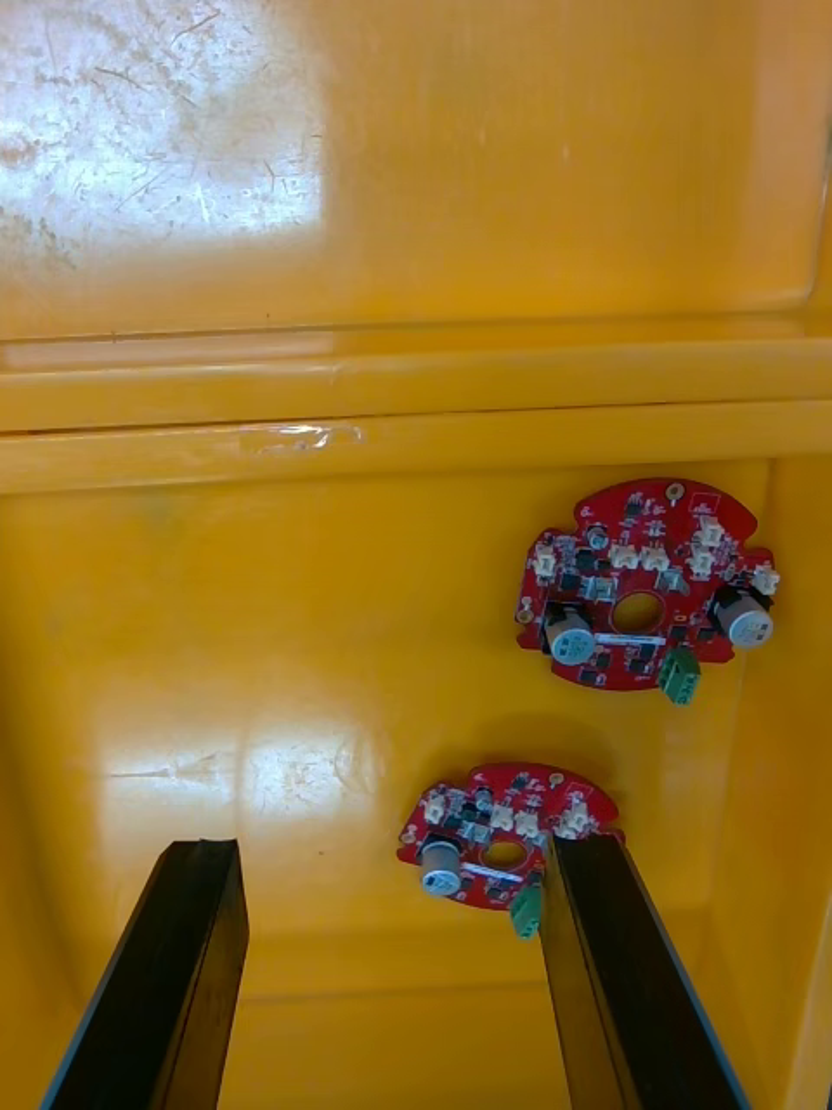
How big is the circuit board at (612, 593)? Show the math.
Actual size ≈ 8.3 cm
Edges: (522, 624), (743, 548)
Size in the image = √((743 − 522)² + (624 − 548)²) = 234 px
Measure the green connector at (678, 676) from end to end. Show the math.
Actual size ≈ 2.1 cm
Edges: (670, 702), (688, 649)
Size in the image = √((688 − 670)² + (702 − 649)²) = 56 px
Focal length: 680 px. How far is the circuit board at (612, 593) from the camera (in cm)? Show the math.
Distance from the camera = focal length × actual size ÷ size in the image = 680 × 8.3 ÷ 234 = 24.1 cm
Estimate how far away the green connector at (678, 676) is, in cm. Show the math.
Distance from the camera = focal length × actual size ÷ size in the image = 680 × 2.1 ÷ 56 = 25.5 cm
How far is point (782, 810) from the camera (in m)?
0.255
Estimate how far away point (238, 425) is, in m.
0.173
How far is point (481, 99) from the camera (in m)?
0.205
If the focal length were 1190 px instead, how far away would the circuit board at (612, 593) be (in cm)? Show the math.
Distance from the camera = focal length × actual size ÷ size in the image = 1190 × 8.3 ÷ 234 = 42.2 cm
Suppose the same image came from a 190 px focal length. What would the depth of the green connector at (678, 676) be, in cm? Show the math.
Distance from the camera = focal length × actual size ÷ size in the image = 190 × 2.1 ÷ 56 = 7.1 cm
